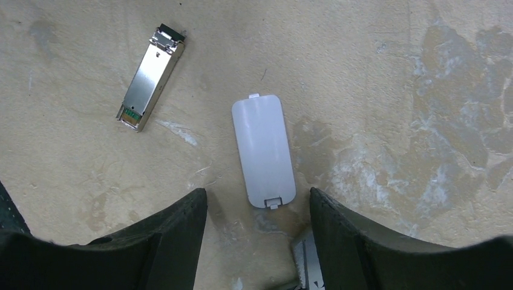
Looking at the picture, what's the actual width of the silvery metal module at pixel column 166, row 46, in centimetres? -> Approx. 1.5 cm
